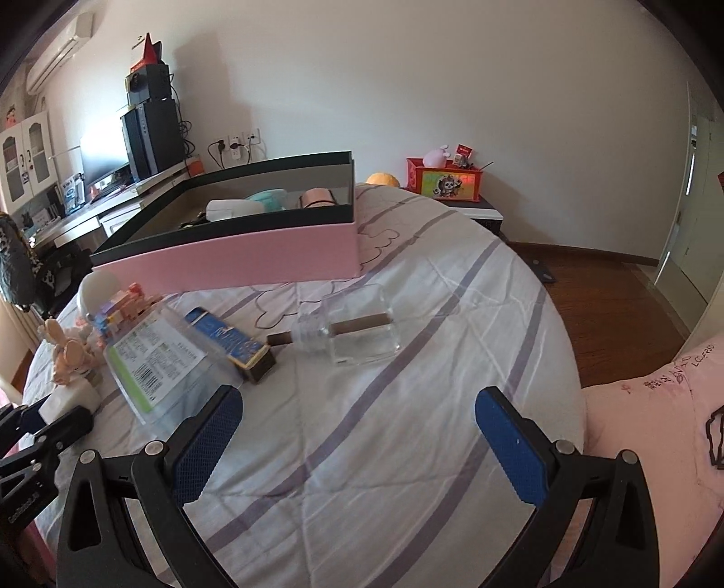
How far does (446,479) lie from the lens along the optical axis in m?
0.10

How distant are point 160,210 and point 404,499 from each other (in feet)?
1.38

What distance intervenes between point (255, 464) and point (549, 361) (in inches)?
6.66

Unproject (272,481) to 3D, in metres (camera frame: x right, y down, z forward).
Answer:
(-0.037, 0.075, 0.102)

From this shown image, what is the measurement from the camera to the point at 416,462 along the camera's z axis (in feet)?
0.35

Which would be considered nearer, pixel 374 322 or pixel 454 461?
pixel 454 461

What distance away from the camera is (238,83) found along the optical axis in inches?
36.50

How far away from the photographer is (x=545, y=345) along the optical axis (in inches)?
5.71

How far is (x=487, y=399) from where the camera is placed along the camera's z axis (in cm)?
9.6

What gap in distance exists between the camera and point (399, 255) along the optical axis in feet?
0.75

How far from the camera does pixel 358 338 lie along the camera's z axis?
16.1cm

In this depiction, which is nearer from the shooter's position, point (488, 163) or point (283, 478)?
point (283, 478)

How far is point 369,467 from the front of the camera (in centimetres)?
10.6

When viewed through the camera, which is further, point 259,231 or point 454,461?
point 259,231

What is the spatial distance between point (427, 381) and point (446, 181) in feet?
3.95

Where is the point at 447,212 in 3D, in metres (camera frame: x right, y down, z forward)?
(0.106, -0.113, 0.299)

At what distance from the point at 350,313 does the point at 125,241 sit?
287 mm
